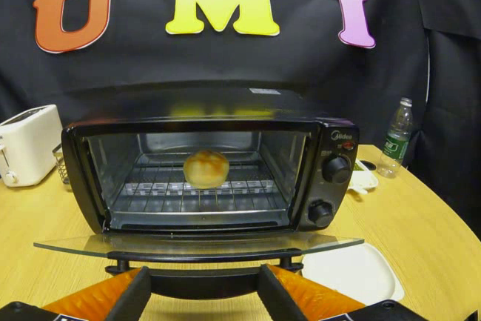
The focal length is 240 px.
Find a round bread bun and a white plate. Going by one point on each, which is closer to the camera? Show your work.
Round bread bun: pixel (206, 164), depth ~ 32.8 cm
White plate: pixel (350, 270), depth ~ 24.5 cm
Depths: 24.5 < 32.8
Closer: white plate
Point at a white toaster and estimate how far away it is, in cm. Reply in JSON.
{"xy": [21, 138], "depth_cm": 36.9}
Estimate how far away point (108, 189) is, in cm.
29.3
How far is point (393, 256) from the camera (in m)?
0.253
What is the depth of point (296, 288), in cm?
10.9
